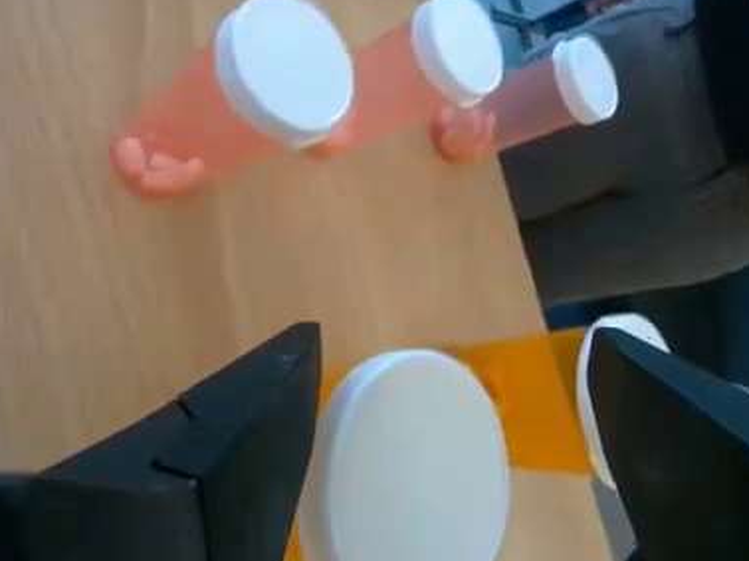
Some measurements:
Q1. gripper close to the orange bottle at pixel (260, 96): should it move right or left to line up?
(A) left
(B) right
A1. (A)

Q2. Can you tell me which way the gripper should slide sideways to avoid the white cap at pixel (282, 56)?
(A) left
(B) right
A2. (B)

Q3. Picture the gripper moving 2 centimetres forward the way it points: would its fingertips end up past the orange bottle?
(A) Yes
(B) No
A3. (B)

